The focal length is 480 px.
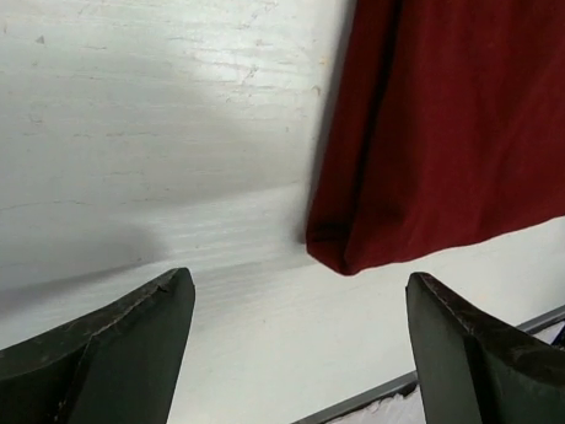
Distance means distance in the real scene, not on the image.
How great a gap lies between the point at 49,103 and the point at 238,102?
2.01 inches

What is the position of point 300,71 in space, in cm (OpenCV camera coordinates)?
(0.6, -4.4, 15.2)

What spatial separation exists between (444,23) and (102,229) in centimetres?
12.5

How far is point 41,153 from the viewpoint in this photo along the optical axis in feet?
0.415

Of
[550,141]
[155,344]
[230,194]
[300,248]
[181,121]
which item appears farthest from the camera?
[550,141]

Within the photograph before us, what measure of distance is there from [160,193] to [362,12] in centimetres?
8.3

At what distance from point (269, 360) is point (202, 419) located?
1.62 inches

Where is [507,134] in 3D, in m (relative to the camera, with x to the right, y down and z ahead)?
(0.099, -0.034, 0.206)

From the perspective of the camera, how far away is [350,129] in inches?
6.56

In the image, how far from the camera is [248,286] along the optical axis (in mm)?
192

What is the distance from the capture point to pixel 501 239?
0.928 ft

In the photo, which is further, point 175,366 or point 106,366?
point 175,366

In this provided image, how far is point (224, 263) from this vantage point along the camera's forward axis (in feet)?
0.585

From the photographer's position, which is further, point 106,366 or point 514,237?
point 514,237

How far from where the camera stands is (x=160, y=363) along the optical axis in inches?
4.84

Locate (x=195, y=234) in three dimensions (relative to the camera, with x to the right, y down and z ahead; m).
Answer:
(-0.029, 0.008, 0.165)

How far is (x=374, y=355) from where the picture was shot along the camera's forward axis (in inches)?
10.93

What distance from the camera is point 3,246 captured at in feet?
0.440

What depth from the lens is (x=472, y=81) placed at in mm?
181

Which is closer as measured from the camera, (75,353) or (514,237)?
(75,353)

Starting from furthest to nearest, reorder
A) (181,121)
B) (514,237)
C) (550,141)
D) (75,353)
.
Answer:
(514,237)
(550,141)
(181,121)
(75,353)

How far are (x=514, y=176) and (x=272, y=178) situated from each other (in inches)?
5.24
